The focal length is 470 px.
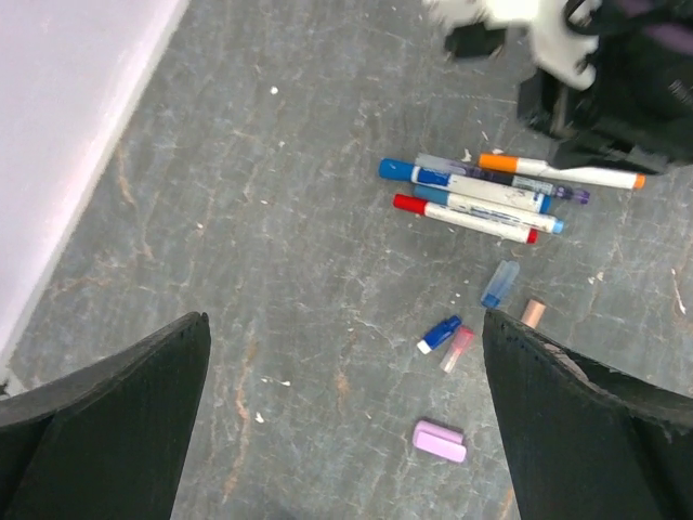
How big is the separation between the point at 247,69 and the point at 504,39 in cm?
34.8

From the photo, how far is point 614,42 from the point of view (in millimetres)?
195

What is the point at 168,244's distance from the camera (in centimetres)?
50.4

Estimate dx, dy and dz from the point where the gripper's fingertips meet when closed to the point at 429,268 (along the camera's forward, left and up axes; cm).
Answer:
(25.8, -7.3, 1.2)

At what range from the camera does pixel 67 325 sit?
1.811 feet

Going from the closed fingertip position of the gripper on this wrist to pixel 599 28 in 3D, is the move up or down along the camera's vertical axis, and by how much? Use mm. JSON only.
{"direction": "up", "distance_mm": 114}

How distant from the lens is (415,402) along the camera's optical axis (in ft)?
1.339

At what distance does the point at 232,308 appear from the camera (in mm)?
474

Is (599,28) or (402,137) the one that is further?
(402,137)

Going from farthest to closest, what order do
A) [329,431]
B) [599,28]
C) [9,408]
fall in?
1. [329,431]
2. [599,28]
3. [9,408]

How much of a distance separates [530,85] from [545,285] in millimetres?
205

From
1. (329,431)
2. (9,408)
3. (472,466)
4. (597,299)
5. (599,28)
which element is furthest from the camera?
(329,431)

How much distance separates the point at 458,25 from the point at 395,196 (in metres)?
0.229

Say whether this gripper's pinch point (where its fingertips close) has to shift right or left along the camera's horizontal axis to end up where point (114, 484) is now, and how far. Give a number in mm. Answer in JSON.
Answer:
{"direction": "left", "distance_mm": 44}

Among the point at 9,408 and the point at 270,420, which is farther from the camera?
the point at 270,420

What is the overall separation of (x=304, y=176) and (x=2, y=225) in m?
0.342

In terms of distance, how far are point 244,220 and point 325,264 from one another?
9.9 centimetres

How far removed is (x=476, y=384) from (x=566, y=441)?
0.315 metres

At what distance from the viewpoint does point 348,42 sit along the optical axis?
43.7cm

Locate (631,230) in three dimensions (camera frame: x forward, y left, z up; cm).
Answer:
(35.4, -21.8, 2.3)

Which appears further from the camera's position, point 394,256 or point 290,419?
point 290,419

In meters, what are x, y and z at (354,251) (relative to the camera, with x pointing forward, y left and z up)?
(0.431, -0.007, 0.007)

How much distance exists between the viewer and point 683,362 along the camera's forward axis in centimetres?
34.0

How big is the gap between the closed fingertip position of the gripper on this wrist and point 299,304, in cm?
30.4

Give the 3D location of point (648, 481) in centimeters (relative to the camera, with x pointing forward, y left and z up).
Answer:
(6.6, -4.3, -3.2)

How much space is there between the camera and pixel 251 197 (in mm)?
469

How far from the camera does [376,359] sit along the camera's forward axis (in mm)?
421
